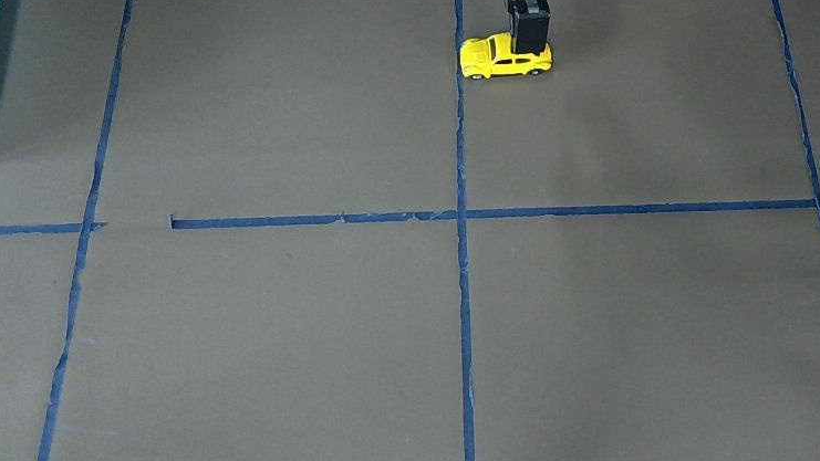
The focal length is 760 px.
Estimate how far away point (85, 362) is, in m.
0.756
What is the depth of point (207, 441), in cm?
73.1
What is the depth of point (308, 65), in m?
0.902
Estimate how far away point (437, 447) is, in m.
0.742
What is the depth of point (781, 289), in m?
0.816
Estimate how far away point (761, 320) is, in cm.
80.5
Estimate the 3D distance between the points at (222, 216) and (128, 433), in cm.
22.4
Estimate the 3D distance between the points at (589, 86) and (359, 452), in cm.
46.5
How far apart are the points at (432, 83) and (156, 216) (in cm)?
33.1
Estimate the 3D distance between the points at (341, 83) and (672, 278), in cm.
43.2
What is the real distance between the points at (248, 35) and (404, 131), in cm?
22.8
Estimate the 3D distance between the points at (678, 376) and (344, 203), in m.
0.395
